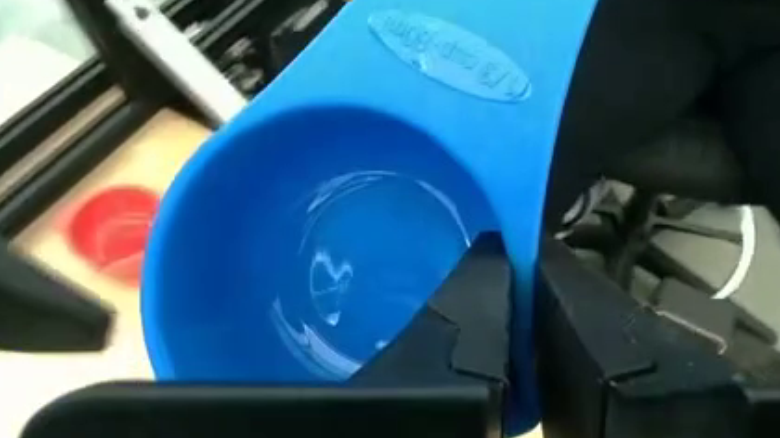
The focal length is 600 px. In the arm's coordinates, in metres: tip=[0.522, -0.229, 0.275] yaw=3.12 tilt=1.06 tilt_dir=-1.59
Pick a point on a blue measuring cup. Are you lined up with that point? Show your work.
Blue measuring cup: at (379, 160)
Going straight down, the gripper lands at: (516, 268)
Error right in the picture: about -0.027 m
Error up in the picture: about 0.024 m
Picture right, in the arm's axes = (cos(yaw), sin(yaw)) = (cos(3.12), sin(3.12)) = (-1.000, 0.022)
Picture up, in the arm's axes = (-sin(yaw), cos(yaw)) = (-0.022, -1.000)
Move = error right * picture right + error up * picture up = -0.027 * (-1.000, 0.022) + 0.024 * (-0.022, -1.000) = (0.026, -0.025) m
Target = tip + move = (0.522, -0.229) + (0.026, -0.025) = (0.548, -0.254) m
Length of the move = sqrt(0.026^2 + (-0.025)^2) = 0.036 m
Lined up (within 0.02 m)? 0.036 >= 0.02, so no
